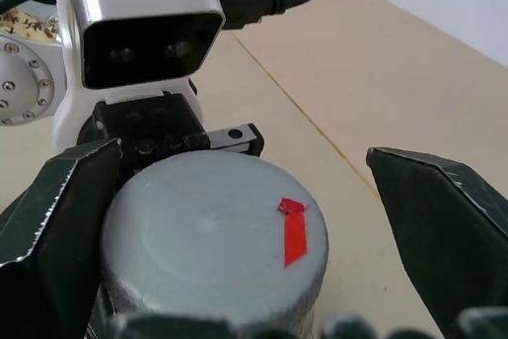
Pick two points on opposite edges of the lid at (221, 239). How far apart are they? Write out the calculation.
Physical size ≈ 4.5 cm
Endpoints: (105, 220), (327, 257)
Size in the image = sqrt((327 - 105)^2 + (257 - 220)^2) = 225 px
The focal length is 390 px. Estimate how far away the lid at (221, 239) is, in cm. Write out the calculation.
Distance from the camera = focal length * physical size / size in the image = 390 * 4.5 / 225 = 7.8 cm
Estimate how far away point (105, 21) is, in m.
0.101
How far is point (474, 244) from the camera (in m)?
0.064
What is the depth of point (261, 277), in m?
0.073
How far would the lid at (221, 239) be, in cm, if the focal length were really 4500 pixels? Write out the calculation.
Distance from the camera = focal length * physical size / size in the image = 4500 * 4.5 / 225 = 90.0 cm
